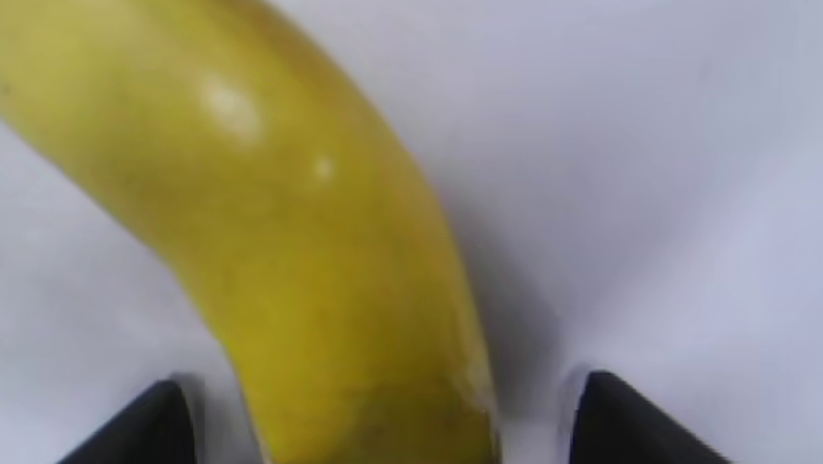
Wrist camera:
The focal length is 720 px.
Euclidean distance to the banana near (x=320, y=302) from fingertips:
37 mm
